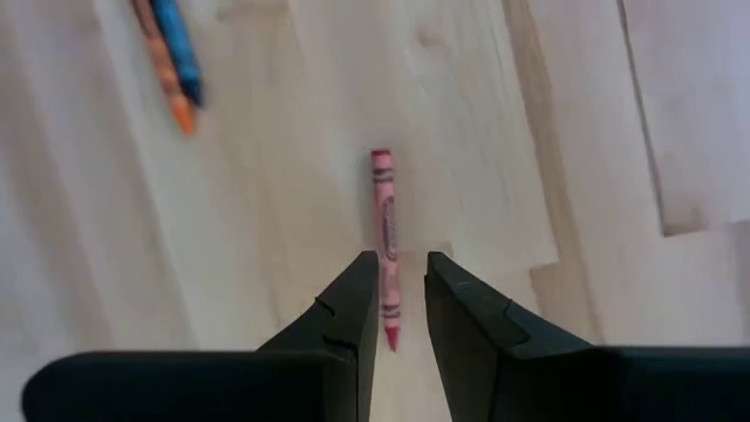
From the camera's view, would pushing the blue crayon at (170, 22) on its left side make it slide toward the red crayon at (381, 154)?
A. no B. yes
Answer: B
Using column numbers that increase to the right, is the column of the red crayon at (381, 154) the bigger number compared with the blue crayon at (170, 22)?
A. no B. yes
Answer: B
